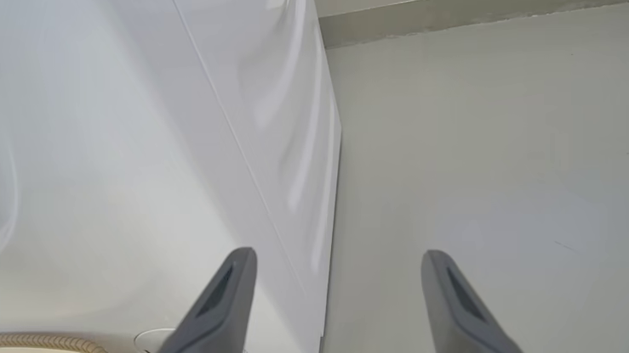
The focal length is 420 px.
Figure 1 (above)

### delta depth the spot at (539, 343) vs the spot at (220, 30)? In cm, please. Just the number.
10

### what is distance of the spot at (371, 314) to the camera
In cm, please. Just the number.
41

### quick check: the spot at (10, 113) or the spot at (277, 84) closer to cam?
spot at (10, 113)

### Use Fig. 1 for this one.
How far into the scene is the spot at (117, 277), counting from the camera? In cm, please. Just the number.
29

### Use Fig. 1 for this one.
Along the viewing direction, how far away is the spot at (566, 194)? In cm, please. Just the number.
46

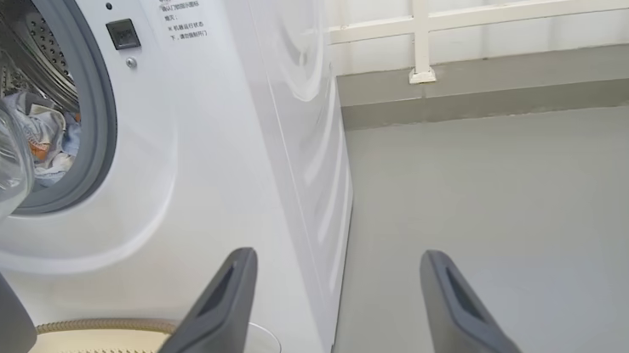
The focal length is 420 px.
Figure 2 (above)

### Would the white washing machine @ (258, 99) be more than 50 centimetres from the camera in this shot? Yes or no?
No

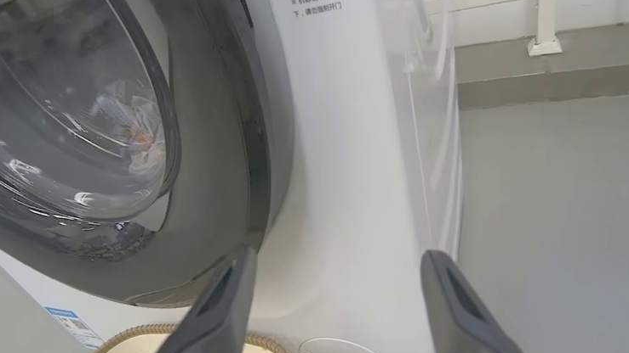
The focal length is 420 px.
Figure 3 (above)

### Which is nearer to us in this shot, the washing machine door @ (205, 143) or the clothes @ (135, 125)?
washing machine door

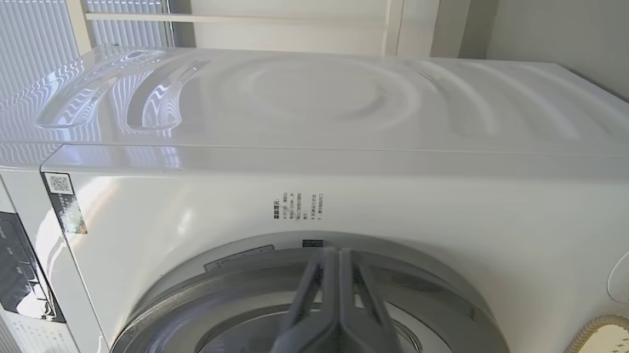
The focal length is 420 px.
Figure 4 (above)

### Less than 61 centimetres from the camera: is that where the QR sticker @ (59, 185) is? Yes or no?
Yes

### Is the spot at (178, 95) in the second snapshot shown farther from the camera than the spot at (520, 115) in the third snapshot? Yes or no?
No

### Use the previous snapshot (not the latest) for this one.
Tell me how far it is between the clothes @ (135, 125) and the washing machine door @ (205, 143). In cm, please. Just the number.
19

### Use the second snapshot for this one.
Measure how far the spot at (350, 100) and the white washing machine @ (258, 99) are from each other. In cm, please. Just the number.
71

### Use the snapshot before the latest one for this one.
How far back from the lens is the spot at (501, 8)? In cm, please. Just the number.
92

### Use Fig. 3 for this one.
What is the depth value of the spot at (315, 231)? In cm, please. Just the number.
33

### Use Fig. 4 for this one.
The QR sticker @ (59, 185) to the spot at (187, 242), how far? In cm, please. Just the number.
12

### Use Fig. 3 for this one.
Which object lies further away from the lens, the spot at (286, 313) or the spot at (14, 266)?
spot at (14, 266)

